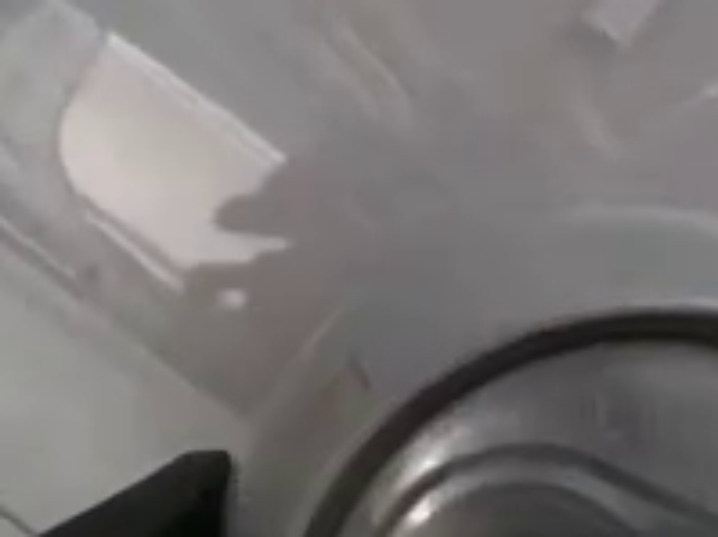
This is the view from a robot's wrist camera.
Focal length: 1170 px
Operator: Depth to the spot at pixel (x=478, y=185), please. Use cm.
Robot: Estimated at 21.2 centimetres.
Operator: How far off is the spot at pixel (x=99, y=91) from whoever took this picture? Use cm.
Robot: That's 21.4 centimetres.
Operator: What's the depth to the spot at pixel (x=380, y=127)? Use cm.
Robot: It's roughly 21.2 centimetres from the lens.
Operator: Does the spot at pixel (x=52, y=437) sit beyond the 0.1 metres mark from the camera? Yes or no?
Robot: Yes
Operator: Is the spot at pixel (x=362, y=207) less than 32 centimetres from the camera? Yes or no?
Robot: Yes
